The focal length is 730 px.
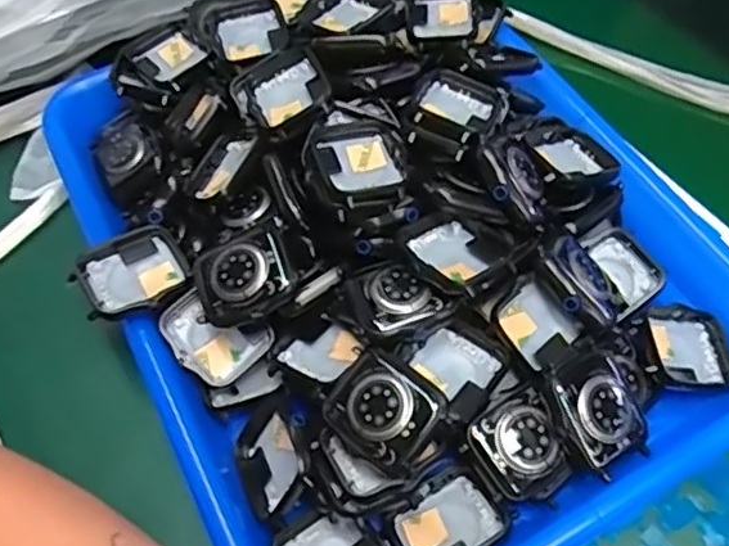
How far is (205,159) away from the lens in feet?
1.17

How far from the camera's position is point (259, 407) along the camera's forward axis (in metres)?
0.31

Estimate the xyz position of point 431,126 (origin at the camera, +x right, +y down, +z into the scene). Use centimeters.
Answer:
(2.9, -6.4, 31.5)

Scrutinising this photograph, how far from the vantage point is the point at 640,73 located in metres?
0.42

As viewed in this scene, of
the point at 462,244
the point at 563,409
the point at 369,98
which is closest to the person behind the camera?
the point at 563,409

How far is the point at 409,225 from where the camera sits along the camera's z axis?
30.9 centimetres

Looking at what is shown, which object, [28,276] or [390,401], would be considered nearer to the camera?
[390,401]

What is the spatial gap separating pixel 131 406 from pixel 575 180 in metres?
0.29

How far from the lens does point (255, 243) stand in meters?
0.31

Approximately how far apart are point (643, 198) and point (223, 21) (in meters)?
0.23

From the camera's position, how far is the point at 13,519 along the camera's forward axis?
23.9cm

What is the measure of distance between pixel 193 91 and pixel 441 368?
19.9 centimetres

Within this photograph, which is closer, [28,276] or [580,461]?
[580,461]

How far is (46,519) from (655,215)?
284 millimetres

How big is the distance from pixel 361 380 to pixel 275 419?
1.85 inches

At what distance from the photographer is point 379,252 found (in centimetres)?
31.2

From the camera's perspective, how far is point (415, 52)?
375 mm

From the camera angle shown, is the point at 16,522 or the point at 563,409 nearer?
the point at 16,522

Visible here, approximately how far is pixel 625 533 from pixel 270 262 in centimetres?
18.1

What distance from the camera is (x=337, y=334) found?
32.1cm

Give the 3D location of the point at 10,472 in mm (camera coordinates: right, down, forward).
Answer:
(-125, 71, 261)

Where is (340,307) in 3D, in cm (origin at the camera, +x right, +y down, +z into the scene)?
(-1.0, 1.5, 31.7)

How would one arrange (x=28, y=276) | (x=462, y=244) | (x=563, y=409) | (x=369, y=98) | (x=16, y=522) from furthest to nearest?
(x=28, y=276) > (x=369, y=98) > (x=462, y=244) > (x=563, y=409) > (x=16, y=522)
